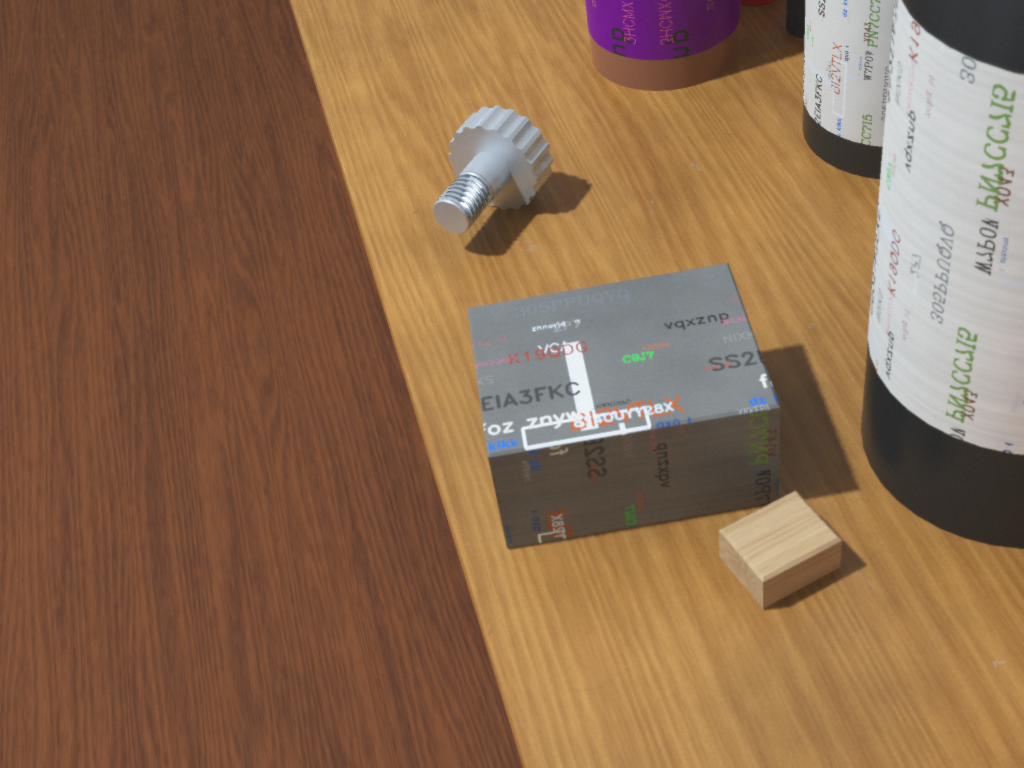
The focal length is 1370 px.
Prompt: At what distance from the camera does the box at pixel <624, 405> appear?
Response: Estimated at 38.9 cm.

Prompt: camera to the spot at <858, 268> distance pls
Response: Estimated at 48.1 cm.

Prompt: which is deeper the spot at <1003, 27> or the block at pixel <780, 549>
Response: That would be the block at pixel <780, 549>.

